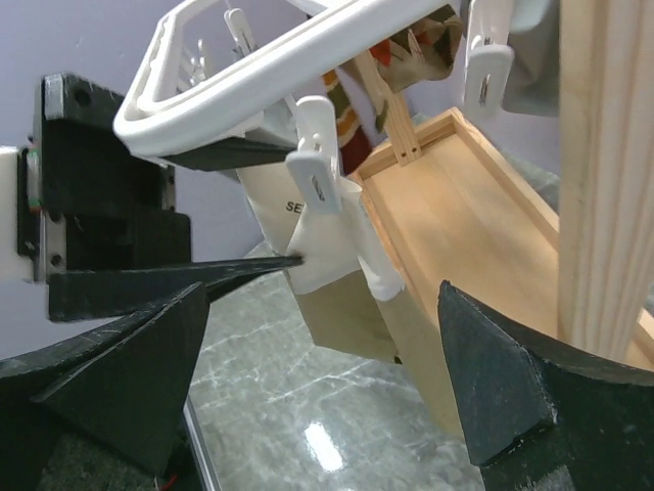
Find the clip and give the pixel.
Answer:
[317, 164]

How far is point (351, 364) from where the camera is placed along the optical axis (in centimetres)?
60.4

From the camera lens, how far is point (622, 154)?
14.2 centimetres

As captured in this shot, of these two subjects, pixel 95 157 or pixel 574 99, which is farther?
pixel 95 157

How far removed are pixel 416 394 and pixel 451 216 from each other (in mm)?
297

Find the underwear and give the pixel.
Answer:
[329, 246]

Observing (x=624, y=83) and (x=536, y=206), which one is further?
(x=536, y=206)

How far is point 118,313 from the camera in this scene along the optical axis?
0.187 m

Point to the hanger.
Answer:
(286,51)

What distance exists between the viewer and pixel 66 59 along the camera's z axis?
0.545 metres

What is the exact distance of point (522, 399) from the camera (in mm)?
81

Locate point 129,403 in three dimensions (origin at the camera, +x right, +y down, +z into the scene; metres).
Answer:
(-0.049, 0.038, 0.094)

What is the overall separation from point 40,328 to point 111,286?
0.714 m

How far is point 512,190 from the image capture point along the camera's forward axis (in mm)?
631

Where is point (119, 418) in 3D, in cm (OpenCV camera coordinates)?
(-4.9, 4.0, 9.0)

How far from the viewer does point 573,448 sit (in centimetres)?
6.4

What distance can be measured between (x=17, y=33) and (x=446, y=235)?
0.660m

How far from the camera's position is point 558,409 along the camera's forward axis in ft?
0.223

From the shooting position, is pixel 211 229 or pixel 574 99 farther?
pixel 211 229

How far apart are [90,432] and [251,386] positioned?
24.03 inches
